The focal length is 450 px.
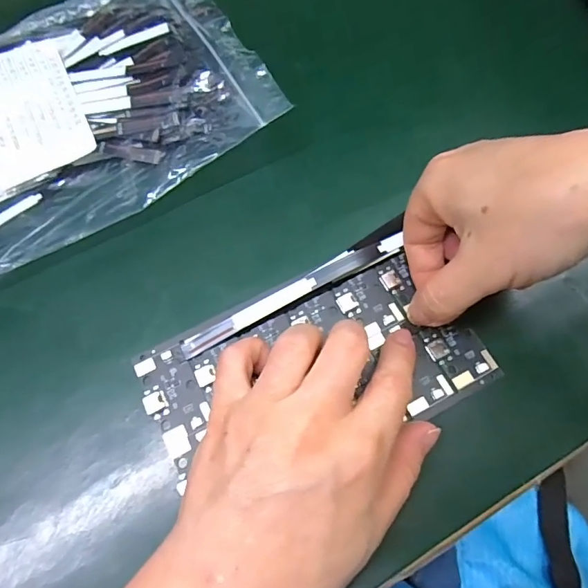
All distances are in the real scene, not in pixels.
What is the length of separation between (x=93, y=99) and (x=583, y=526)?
45.1cm

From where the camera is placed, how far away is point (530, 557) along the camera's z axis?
1.096 ft

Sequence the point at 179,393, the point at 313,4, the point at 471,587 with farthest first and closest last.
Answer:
1. the point at 471,587
2. the point at 313,4
3. the point at 179,393

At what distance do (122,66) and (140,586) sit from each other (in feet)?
0.739

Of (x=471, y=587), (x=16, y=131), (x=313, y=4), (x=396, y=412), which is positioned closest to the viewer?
(x=396, y=412)

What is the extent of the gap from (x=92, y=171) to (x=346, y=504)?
18.3cm

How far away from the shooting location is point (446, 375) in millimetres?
184

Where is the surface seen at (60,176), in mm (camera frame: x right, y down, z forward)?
(-111, -56, 214)

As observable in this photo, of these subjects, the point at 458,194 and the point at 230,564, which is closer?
the point at 230,564

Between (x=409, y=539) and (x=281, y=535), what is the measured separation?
61 mm

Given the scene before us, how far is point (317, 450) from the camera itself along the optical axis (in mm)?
134

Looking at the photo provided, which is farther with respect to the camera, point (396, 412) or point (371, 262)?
point (371, 262)

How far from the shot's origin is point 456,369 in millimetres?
185

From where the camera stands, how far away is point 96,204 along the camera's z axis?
0.683 ft

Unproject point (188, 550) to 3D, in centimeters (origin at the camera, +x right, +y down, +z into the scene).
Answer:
(-3.1, 7.6, 13.3)

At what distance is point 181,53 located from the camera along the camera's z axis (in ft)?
0.720

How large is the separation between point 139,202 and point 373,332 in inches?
4.74

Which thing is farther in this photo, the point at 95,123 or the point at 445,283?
the point at 95,123

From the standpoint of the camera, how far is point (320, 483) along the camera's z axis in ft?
0.434

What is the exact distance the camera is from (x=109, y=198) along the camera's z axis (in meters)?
0.209

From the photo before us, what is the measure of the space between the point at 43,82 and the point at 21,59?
18mm

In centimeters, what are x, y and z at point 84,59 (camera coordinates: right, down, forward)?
(-10.7, -12.0, 23.1)

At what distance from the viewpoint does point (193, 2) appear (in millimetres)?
223
